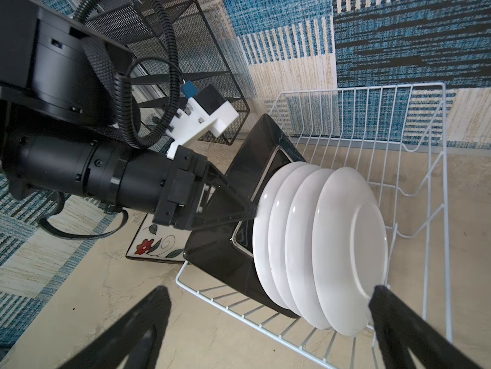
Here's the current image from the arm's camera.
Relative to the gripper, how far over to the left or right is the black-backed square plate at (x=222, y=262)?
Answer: left by 6 cm
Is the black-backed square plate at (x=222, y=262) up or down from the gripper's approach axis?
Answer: down
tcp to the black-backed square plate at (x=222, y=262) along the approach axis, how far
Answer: 11 cm
